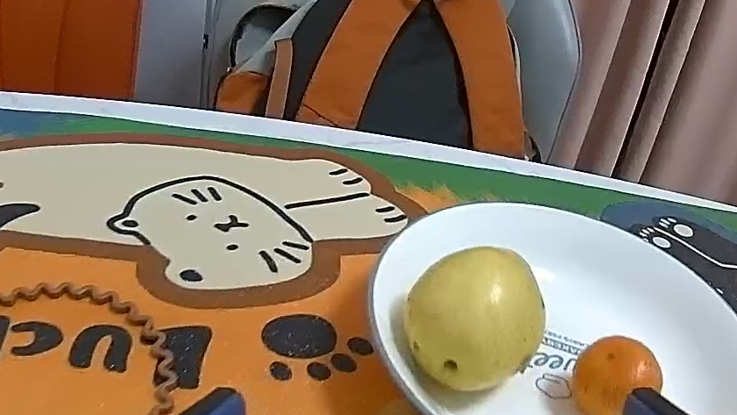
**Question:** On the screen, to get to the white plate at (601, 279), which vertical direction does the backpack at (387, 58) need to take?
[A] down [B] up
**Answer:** A

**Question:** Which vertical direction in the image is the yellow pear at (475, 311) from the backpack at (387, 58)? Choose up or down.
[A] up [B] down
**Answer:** B

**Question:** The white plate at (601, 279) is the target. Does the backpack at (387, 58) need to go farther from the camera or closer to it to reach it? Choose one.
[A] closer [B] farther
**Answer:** A

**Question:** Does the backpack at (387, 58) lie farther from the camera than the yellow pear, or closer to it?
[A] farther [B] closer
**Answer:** A

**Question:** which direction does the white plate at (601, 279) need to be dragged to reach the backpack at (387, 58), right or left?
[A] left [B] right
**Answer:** A

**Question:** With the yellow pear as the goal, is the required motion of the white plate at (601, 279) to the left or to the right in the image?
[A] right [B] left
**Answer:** B

